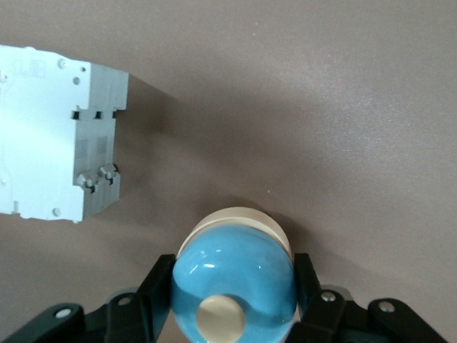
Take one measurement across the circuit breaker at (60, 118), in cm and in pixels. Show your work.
True size ~ 7.4 cm
Endpoints: (52, 219), (65, 57)
Apparent size = sqrt((65 - 52)**2 + (219 - 57)**2) = 163 px
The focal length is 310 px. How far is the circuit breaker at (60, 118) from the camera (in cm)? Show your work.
Distance = focal length * true size / apparent size = 310 * 7.4 / 163 = 14.1 cm
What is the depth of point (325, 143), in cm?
16.2
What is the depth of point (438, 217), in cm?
16.4
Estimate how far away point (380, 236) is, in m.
0.168
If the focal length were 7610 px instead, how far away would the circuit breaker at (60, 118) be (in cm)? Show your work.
Distance = focal length * true size / apparent size = 7610 * 7.4 / 163 = 345.5 cm
